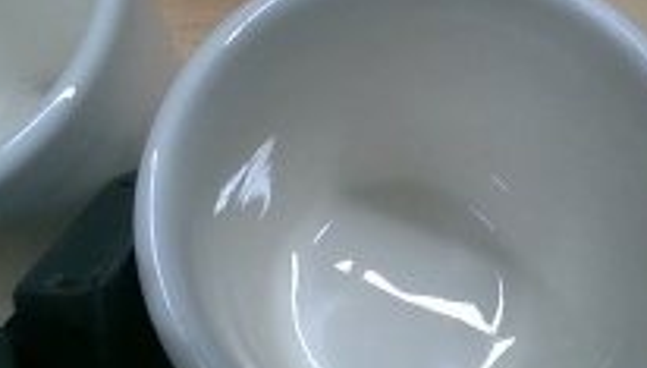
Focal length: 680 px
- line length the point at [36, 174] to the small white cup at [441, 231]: 2.1 in
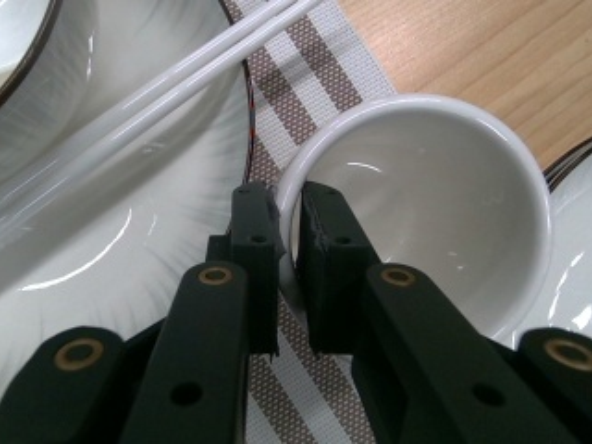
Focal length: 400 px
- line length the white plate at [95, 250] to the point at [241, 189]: 2.8 in
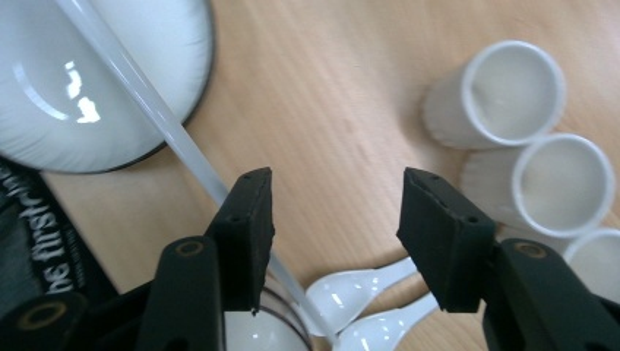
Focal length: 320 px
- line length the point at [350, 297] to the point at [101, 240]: 7.8 in
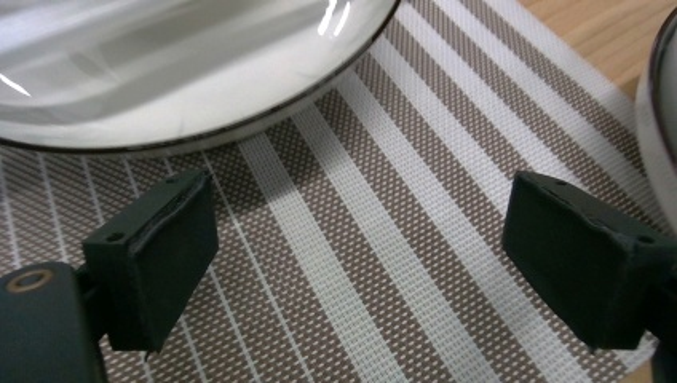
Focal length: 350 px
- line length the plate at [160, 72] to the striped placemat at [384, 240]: 4.1 in
